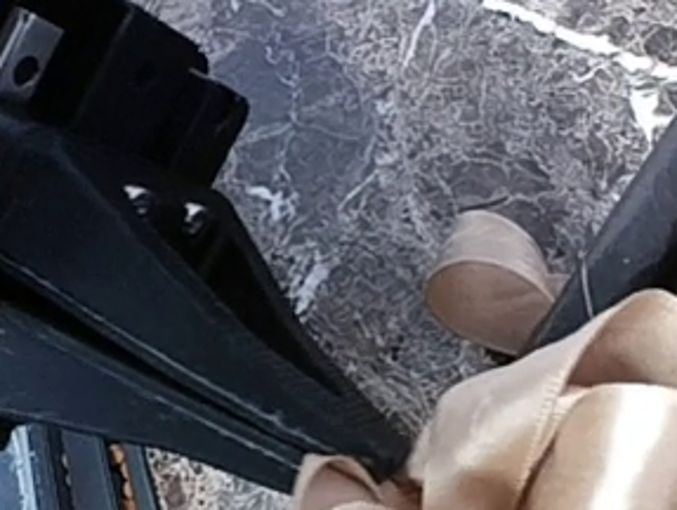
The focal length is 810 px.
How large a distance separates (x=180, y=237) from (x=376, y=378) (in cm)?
10.3

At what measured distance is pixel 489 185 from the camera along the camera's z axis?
251 millimetres

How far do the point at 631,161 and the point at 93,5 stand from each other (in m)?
0.158

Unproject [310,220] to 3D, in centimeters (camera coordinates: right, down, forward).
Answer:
(-1.0, -1.2, 28.7)

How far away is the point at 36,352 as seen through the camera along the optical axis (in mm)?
125

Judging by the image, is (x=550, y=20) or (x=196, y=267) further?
(x=550, y=20)

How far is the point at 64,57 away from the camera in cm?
14.4

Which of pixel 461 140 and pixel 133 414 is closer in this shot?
pixel 133 414

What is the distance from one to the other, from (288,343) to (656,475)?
0.073 m

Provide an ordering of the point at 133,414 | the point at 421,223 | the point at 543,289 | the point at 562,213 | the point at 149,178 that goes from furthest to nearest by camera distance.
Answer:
the point at 421,223, the point at 562,213, the point at 543,289, the point at 149,178, the point at 133,414

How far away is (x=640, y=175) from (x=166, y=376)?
104mm

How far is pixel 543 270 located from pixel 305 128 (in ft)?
0.436

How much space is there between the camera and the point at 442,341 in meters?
0.232

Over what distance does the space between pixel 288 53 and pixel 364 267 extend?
0.424ft

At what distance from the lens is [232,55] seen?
0.371 m

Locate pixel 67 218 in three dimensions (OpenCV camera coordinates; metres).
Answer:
(-0.043, -0.006, 0.124)

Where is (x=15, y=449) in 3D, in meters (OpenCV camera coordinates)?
(-0.135, 0.081, 0.313)

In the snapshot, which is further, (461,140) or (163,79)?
(461,140)

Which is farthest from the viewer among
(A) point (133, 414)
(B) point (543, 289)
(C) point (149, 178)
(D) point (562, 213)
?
(D) point (562, 213)

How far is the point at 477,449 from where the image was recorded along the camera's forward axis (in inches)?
4.50

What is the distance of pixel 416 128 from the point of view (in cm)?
28.2

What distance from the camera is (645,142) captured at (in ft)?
0.743

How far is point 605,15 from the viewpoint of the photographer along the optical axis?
0.258m
